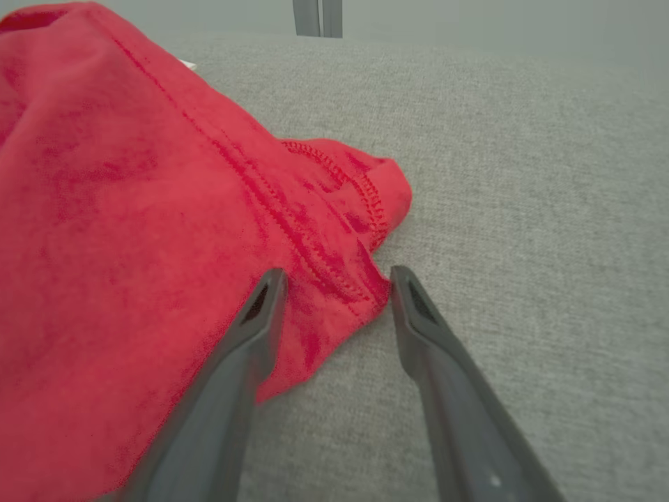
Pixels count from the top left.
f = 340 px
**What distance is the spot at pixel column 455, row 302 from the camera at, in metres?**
Around 0.109 m.

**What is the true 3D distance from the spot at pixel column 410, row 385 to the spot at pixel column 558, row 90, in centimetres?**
I get 19.1 cm.

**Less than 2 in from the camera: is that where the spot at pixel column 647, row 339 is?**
Nope.

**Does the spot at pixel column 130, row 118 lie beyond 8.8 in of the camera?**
Nope.

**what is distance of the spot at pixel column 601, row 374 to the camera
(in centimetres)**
It's roughly 9.6 cm from the lens.

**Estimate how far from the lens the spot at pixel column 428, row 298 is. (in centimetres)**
9.5 cm.

